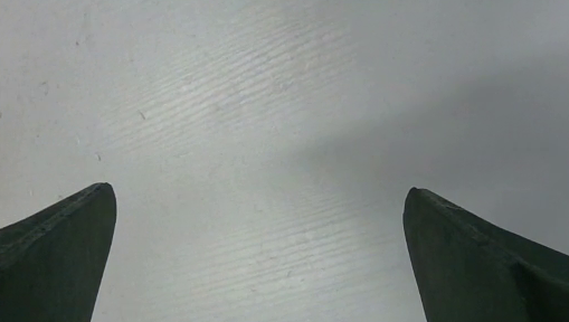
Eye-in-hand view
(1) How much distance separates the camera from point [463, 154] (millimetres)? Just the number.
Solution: 250
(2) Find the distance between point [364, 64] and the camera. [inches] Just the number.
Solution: 9.9
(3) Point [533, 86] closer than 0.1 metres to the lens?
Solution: No.
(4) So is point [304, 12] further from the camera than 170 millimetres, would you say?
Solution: Yes.
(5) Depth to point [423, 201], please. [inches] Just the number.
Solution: 5.3
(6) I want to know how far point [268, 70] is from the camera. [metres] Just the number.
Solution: 0.261
